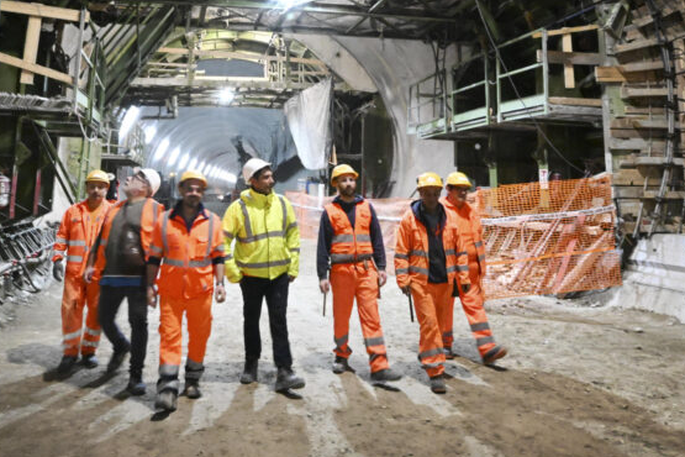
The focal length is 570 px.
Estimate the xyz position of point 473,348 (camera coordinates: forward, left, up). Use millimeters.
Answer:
(6249, -1272, -1125)

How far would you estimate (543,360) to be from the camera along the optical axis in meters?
5.89

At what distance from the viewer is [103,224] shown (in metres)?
4.98

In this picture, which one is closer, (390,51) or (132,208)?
(132,208)

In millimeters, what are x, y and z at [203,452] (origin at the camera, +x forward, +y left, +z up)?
(3608, 849, -1274)

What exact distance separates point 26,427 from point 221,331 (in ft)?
9.11

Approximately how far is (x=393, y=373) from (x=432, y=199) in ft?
5.00

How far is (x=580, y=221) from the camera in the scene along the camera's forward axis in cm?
921

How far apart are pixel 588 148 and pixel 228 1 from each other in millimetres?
7471

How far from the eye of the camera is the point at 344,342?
208 inches

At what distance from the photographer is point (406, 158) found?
15976mm

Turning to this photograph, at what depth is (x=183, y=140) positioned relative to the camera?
29756mm

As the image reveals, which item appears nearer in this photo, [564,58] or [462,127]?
[564,58]

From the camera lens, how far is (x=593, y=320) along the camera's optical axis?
7.79 meters

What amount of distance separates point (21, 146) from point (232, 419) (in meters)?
6.04

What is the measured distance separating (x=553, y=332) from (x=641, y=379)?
176cm

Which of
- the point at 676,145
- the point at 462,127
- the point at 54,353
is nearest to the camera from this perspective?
the point at 54,353

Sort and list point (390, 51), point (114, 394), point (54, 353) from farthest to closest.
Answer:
point (390, 51) → point (54, 353) → point (114, 394)

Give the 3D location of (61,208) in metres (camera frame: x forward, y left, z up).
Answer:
(10.66, 5.46, 0.44)

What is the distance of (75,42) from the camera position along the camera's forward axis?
23.9 ft

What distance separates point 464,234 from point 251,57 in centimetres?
1473

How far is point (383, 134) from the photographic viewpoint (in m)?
18.3

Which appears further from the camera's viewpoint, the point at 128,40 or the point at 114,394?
the point at 128,40
